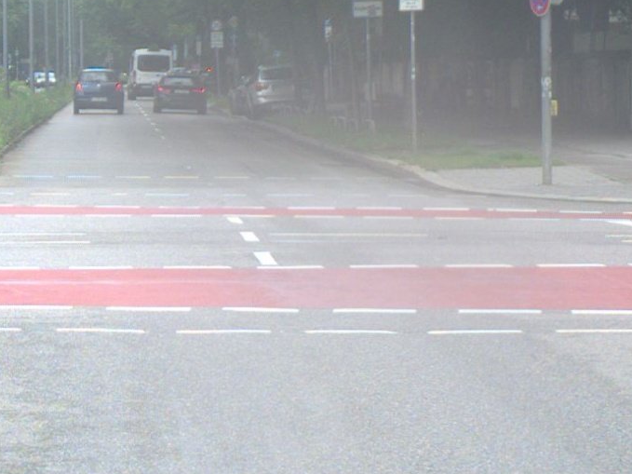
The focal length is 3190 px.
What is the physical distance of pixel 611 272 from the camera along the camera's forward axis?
2307cm

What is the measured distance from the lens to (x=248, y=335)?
18006 millimetres

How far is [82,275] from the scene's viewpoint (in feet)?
74.8

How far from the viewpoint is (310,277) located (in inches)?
892

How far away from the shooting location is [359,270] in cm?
2329

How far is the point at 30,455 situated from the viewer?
40.4ft

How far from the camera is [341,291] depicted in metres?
21.4

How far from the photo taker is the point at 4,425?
1343 cm
